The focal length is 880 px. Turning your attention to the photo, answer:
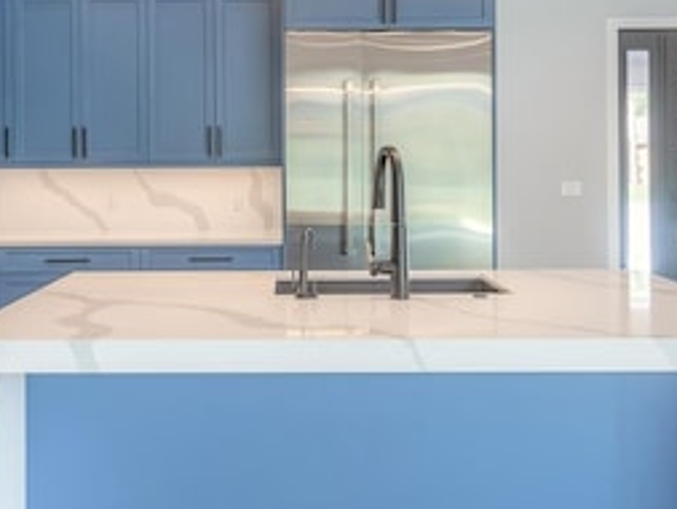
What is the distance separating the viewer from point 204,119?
196 inches

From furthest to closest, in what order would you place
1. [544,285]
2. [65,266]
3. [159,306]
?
[65,266] → [544,285] → [159,306]

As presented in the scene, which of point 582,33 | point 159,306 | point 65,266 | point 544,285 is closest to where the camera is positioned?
point 159,306

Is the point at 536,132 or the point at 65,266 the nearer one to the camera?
the point at 65,266

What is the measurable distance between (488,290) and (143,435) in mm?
1064

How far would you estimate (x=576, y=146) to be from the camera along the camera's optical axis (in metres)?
6.73

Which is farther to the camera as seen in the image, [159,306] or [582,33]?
[582,33]

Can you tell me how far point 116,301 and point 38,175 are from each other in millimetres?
3321

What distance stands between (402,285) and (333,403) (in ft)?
1.21

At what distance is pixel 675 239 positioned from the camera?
6955 mm

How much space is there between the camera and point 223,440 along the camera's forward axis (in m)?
2.34

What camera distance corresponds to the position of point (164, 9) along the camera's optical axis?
4882 millimetres

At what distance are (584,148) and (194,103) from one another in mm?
3214

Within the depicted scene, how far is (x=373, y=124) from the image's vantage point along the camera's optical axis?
183 inches

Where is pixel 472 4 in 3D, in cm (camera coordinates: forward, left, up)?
(465, -71, 134)

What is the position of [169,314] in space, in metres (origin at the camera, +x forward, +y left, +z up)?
(2.14, 0.41, -0.14)

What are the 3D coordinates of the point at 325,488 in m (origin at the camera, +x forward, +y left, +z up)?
(2.36, 0.04, -0.60)

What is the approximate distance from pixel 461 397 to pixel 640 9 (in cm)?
520

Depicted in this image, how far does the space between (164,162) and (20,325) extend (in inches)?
122

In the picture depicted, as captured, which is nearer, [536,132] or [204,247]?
[204,247]

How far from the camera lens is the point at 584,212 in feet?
22.2

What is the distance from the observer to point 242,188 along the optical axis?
541 centimetres

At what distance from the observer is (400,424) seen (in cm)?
236
